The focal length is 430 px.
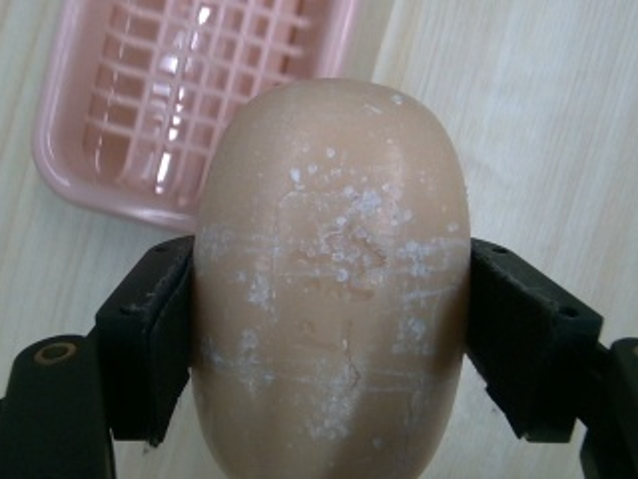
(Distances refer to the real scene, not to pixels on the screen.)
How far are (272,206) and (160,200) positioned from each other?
0.068 meters

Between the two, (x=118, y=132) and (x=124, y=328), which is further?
(x=118, y=132)

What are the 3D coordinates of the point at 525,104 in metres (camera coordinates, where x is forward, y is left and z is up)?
(0.161, -0.074, 0.048)

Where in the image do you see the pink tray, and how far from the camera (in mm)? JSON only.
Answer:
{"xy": [78, 166], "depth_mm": 128}

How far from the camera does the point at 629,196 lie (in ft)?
0.540

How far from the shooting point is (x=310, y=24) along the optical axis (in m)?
0.149

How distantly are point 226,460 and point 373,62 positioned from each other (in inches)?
5.34

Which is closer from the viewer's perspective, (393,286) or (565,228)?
(393,286)

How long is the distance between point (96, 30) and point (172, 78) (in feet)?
0.091

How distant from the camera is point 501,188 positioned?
0.530 ft

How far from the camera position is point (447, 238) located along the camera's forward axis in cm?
7.9

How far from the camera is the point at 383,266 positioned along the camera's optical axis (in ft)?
0.242

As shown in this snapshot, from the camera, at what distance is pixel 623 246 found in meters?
0.165

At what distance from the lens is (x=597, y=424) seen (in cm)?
6.9

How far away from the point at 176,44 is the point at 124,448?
0.150m

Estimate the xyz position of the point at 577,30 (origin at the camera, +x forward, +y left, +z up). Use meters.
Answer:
(0.161, -0.092, 0.075)

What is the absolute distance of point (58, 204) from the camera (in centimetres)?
15.2
